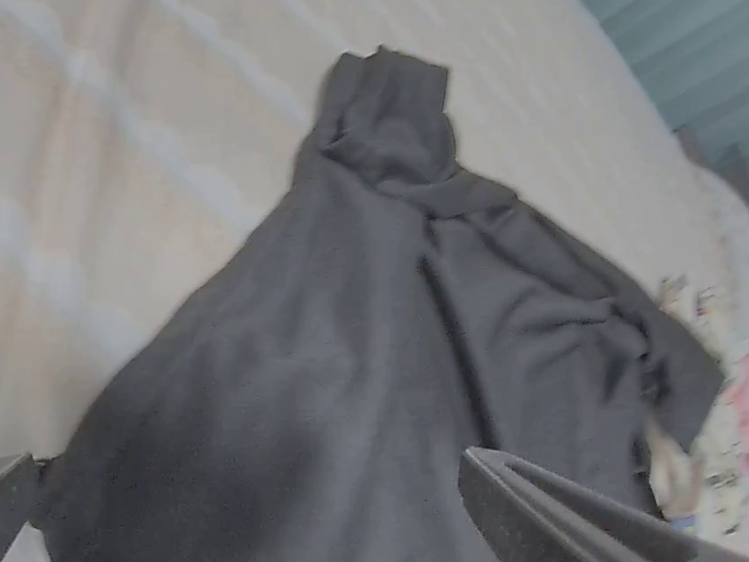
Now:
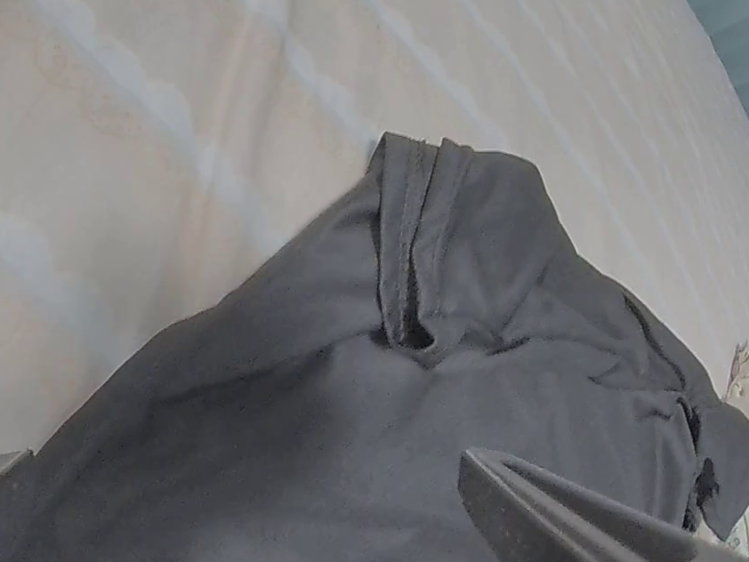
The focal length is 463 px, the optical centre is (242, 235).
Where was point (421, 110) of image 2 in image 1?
[285, 38]
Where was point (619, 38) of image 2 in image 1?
[491, 4]
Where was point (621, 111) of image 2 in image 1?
[497, 59]
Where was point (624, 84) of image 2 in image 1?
[499, 39]
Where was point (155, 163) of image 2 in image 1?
[26, 62]
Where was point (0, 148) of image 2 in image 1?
out of view
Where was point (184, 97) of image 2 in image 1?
[55, 14]
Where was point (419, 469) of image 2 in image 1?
[322, 350]
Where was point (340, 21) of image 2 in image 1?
out of view
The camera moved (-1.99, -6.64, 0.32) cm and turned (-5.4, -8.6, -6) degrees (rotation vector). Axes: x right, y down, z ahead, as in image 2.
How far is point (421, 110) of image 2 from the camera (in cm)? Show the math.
In image 1: (285, 38)
Lens distortion: too large to triangulate
Depth by eye ≈ 23.1 cm
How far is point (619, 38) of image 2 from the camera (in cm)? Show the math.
In image 1: (491, 4)
Lens distortion: too large to triangulate
Depth by eye ≈ 40.1 cm
